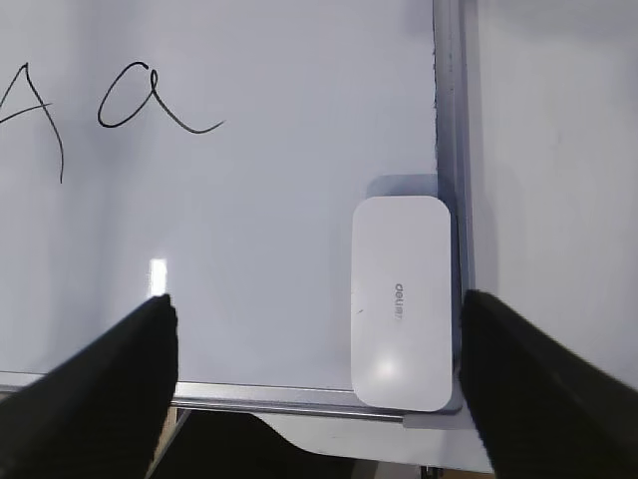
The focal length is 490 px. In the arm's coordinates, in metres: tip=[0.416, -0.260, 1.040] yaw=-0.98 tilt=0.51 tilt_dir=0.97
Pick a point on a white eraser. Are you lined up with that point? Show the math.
White eraser: pixel (401, 300)
Where the gripper would land: (371, 275)
Error right in the image ≈ 0.018 m
Error up in the image ≈ -0.016 m
Image right, in the arm's axes = (cos(yaw), sin(yaw)) = (cos(-0.98), sin(-0.98)) = (0.557, -0.830)
Image up, in the arm's axes = (-sin(yaw), cos(yaw)) = (0.830, 0.557)
Move = error right × image right + error up × image up = 0.018 × (0.557, -0.830) + (-0.016) × (0.830, 0.557) = (-0.003, -0.024) m
Target = tip + move = (0.416, -0.260) + (-0.003, -0.024) = (0.413, -0.284) m
Length of the move = √((-0.003)² + (-0.024)²) = 0.024 m
Lined up (within 0.02 m)? 0.024 ≥ 0.02, so no
